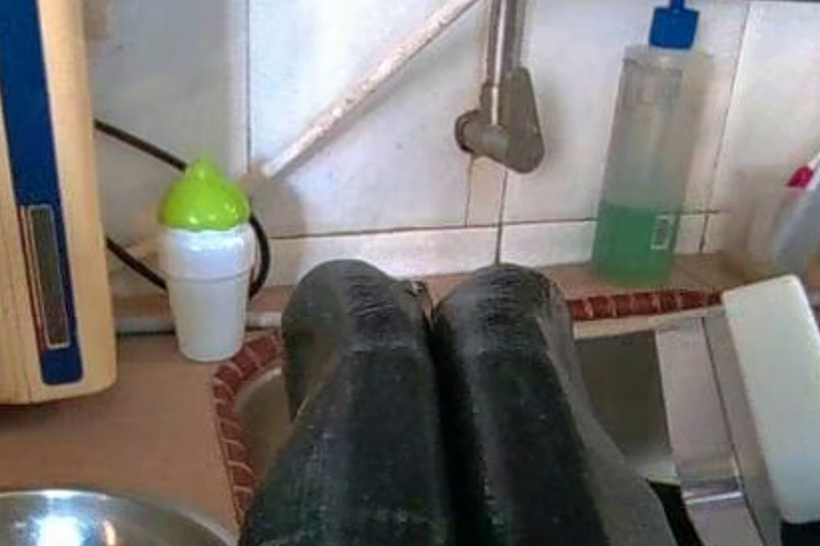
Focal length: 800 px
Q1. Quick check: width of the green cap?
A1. Approx. 3.6 centimetres

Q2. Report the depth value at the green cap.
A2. Approx. 42.5 centimetres

